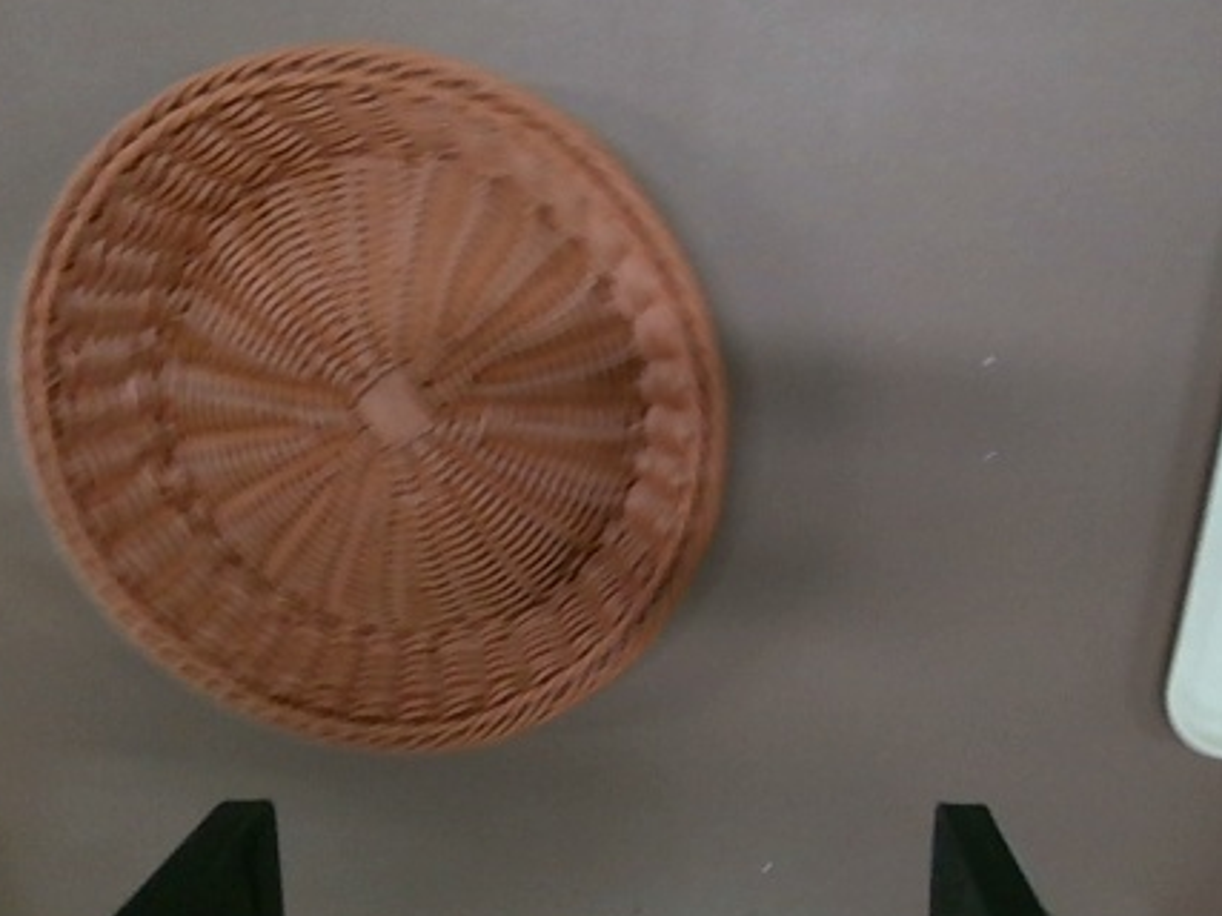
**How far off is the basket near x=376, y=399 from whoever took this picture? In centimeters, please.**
roughly 48.9 centimeters

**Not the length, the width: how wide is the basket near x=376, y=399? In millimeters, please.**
roughly 290 millimeters

